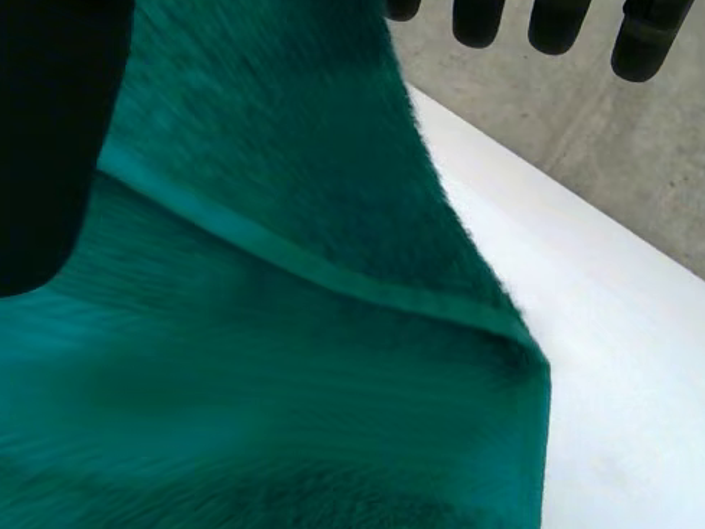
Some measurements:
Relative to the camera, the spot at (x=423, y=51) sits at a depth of 25.1 inches.
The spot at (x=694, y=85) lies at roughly 18.7 inches from the camera.
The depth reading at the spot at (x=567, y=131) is 21.8 inches.
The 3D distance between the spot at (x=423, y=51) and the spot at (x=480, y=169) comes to 7.5 inches.
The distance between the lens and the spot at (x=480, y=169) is 21.1 inches.
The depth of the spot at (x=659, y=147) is 19.8 inches.
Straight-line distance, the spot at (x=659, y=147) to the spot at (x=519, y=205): 5.6 inches.
